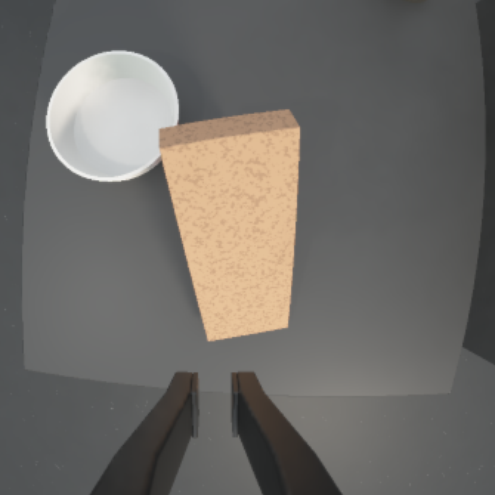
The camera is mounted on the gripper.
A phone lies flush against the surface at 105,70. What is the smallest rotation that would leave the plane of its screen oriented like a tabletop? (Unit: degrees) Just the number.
82

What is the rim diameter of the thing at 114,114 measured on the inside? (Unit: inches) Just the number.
4.7

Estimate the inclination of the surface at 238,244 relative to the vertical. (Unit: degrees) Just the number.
47

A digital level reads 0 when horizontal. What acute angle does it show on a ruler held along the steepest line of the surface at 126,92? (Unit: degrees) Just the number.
0

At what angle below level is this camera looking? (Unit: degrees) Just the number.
83

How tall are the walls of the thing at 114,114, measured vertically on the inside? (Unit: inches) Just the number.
2.1

